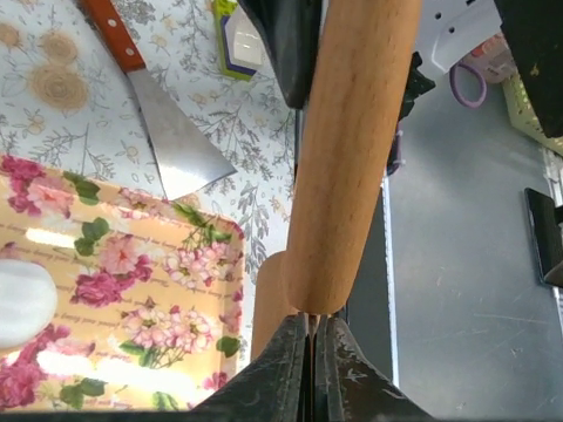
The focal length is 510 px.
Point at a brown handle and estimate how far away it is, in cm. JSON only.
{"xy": [374, 7], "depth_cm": 10.3}
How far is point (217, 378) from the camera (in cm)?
42.3
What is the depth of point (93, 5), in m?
0.457
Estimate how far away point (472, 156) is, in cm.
75.9
